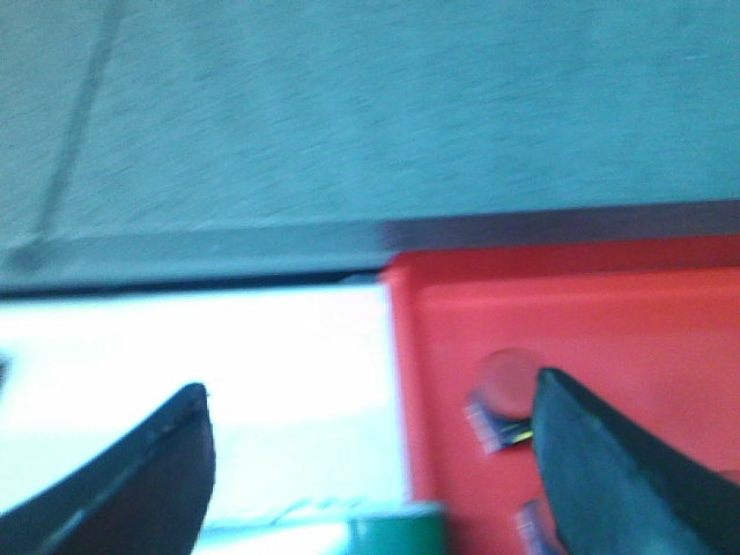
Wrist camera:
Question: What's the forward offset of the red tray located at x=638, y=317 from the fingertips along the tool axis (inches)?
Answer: 10.4

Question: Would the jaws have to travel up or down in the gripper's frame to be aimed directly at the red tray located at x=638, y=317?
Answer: down

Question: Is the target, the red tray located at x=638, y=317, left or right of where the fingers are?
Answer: right

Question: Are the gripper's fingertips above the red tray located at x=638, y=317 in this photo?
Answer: no

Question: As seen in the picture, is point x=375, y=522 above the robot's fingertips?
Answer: no

